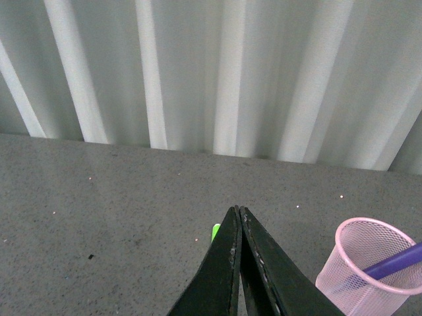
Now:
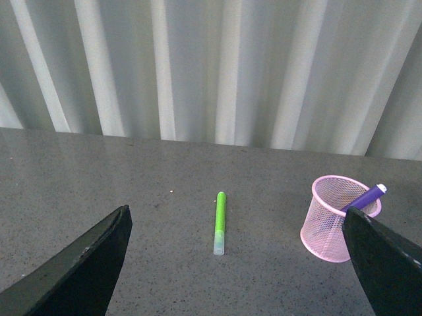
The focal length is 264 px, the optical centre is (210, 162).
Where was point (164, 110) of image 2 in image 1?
[153, 115]
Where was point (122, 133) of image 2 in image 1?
[106, 140]
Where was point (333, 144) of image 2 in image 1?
[351, 156]
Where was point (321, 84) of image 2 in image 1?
[342, 87]
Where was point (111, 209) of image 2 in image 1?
[81, 247]
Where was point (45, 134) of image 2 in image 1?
[16, 140]
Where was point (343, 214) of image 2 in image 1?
[384, 287]
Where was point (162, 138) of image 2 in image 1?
[152, 146]
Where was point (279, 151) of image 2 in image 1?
[288, 164]
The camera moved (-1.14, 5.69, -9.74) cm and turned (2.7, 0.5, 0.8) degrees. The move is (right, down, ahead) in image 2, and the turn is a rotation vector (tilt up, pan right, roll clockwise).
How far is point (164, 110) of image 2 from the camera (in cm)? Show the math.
Same point in image 1: (153, 115)
Lens distortion: small
Corrected for the turn = (153, 115) rotated by (-2.7, -0.5, -0.8) degrees = (150, 128)
Parallax in y = 128 - 110 = 18 px
Pixels from centre = 128 - 162 = -34 px
Depth = (focal length * move down - pixels from centre * move ahead) / parallax = (264 * 5.69 - (-34) * (-9.74)) / 18 = (1502.16 - 331.16) / 18 = 1171 / 18 = 65.1 cm
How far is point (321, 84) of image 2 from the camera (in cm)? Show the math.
Same point in image 1: (342, 87)
Lens distortion: small
Corrected for the turn = (342, 87) rotated by (-2.7, -0.5, -0.8) degrees = (337, 99)
Parallax in x = 337 - 321 = 16 px
Pixels from centre = 337 - 210 = 127 px
Depth = (focal length * move right - pixels from centre * move ahead) / parallax = (264 * (-1.14) - 127 * (-9.74)) / 16 = (-300.96 - (-1236.98)) / 16 = 936.02 / 16 = 58.5 cm
